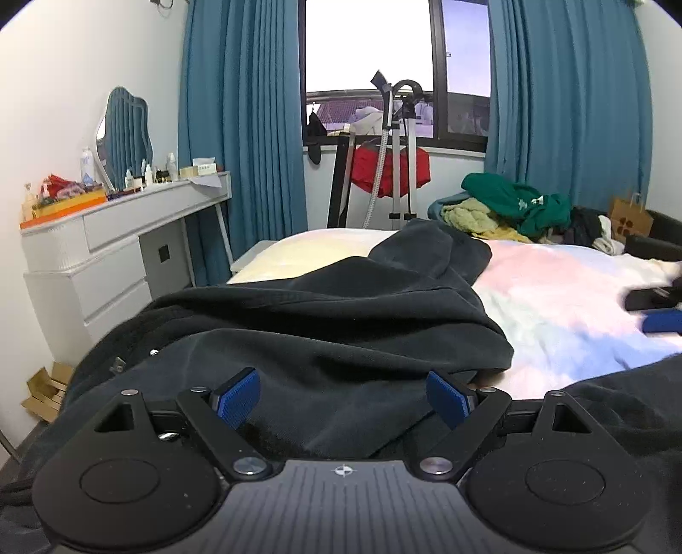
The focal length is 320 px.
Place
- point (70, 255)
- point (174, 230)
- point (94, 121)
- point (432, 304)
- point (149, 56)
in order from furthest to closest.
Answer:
point (174, 230), point (149, 56), point (94, 121), point (70, 255), point (432, 304)

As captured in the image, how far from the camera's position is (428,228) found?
0.63m

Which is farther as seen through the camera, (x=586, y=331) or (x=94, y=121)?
(x=94, y=121)

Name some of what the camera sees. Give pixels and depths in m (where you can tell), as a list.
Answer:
- hoodie [323,323]: 0.329 m
- dresser [106,247]: 0.934 m
- pastel bedsheet [562,298]: 0.451 m
- window [366,46]

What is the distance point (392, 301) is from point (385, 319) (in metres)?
0.02

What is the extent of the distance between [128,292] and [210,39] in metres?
1.75

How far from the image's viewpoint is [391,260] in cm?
56.0

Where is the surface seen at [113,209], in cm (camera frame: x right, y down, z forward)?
(-85.0, -32.6, 94.1)

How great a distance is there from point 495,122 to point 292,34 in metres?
1.32

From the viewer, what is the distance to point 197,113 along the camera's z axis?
172.4 cm

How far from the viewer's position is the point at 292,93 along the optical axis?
1.63 m

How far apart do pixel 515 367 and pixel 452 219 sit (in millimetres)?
1354

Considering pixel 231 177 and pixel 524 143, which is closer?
pixel 524 143

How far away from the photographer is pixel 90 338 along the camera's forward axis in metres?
0.85

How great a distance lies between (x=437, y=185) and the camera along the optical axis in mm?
1794

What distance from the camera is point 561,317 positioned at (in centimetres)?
40.2

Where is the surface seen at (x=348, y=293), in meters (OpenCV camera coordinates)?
(0.009, -0.003, 0.358)

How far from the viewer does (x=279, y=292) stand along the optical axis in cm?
34.0
